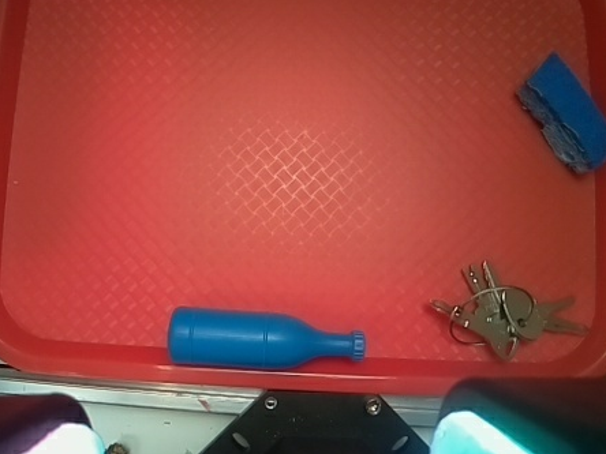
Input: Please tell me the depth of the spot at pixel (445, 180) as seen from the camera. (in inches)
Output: ~11.3 inches
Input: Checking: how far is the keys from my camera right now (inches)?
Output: ~10.8 inches
